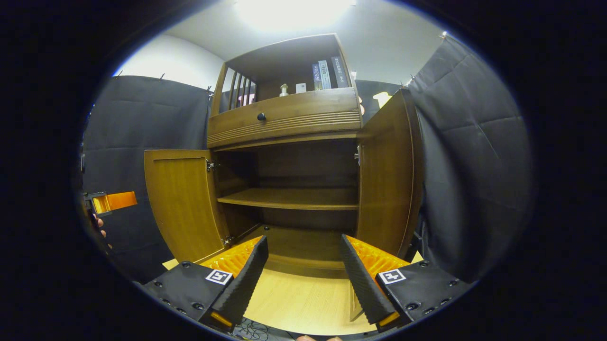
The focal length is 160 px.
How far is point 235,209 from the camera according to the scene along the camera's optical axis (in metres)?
0.68

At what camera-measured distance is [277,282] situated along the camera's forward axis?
46.4 centimetres

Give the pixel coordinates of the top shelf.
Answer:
(294, 90)

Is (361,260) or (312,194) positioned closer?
(361,260)

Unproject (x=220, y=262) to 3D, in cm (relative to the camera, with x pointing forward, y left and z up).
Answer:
(8.3, 6.3, -7.6)

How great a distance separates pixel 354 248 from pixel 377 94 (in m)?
1.36

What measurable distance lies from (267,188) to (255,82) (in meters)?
0.80

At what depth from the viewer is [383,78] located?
99.6 cm

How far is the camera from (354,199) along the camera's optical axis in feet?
1.59

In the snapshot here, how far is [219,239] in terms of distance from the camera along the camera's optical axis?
0.54m

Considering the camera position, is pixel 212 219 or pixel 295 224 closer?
pixel 212 219

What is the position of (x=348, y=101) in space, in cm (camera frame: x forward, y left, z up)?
(36.4, -12.2, 23.1)

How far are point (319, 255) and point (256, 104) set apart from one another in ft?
2.35

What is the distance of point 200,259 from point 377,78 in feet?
6.14

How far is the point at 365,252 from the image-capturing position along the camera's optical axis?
0.10 m

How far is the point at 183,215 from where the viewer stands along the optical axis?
0.39 m

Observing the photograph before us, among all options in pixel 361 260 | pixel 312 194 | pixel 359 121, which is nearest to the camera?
pixel 361 260

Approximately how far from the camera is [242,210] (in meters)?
0.73
